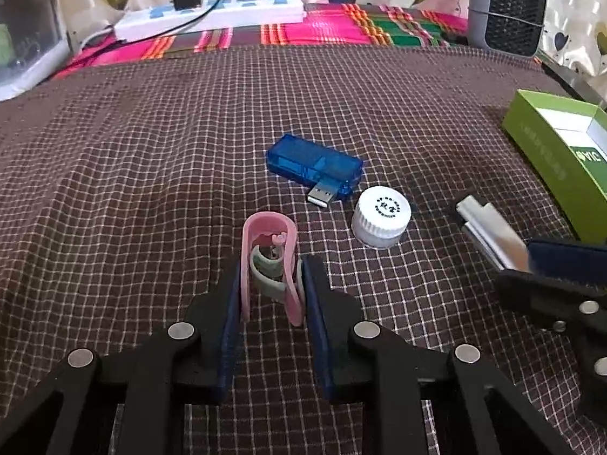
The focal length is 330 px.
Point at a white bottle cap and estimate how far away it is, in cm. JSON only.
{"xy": [379, 216], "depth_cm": 14.5}
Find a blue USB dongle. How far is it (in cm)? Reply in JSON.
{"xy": [314, 168], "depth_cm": 17.8}
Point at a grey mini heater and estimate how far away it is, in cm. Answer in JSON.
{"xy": [508, 8], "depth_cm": 28.7}
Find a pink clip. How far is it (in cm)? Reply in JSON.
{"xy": [270, 246], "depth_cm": 12.9}
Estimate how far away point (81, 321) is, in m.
0.128
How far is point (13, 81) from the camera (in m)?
0.354
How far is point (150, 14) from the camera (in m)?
0.396
